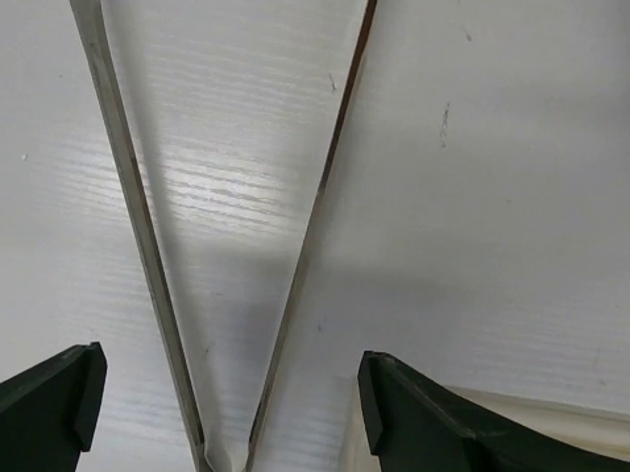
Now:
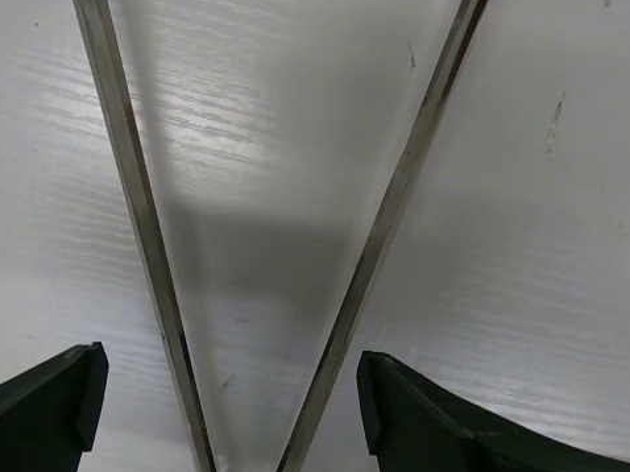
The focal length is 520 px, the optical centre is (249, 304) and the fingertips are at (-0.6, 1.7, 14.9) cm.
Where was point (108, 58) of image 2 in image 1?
[111, 94]
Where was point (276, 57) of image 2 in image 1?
[234, 92]
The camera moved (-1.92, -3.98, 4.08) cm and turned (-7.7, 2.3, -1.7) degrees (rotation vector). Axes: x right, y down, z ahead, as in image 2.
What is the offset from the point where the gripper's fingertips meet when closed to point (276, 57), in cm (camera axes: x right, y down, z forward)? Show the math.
Same point in image 1: (234, 92)
Lens distortion: small
Without the rotation = (234, 92) rotated by (7.7, -2.3, 1.7) degrees = (219, 4)
Shift in x = 219 - 276 = -57 px
Pixels from centre = 219 - 249 = -30 px
Depth = (focal length × move right - pixels from centre × move ahead) / shift = (520 × (-1.92) - (-30) × 4.08) / (-57) = (-998.4 - (-122.4)) / (-57) = -876 / (-57) = 15.4 cm
Right of the camera = (x - centre x) × depth / focal length = (276 - 249) × 15.4 / 520 = 0.8 cm
Down from the camera = (y - centre y) × depth / focal length = (57 - 304) × 15.4 / 520 = -7.3 cm
From the fingertips = (right, down, depth) - fingertips = (0.8, -7.3, 15.4) - (-0.6, 1.7, 14.9) = (1.4, -9.0, 0.5) cm
If I closed now, would that point be between the fingertips? no
